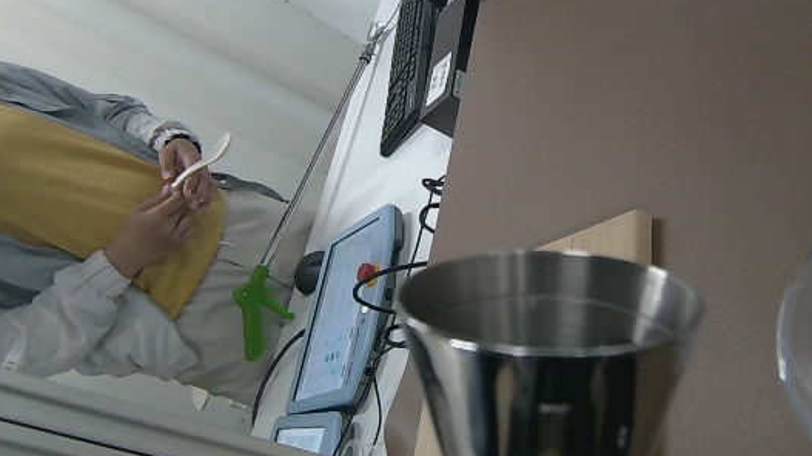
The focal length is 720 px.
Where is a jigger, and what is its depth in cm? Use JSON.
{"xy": [549, 356], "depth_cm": 16.5}
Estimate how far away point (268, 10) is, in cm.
233.4
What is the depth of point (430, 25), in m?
1.350
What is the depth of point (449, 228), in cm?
74.3
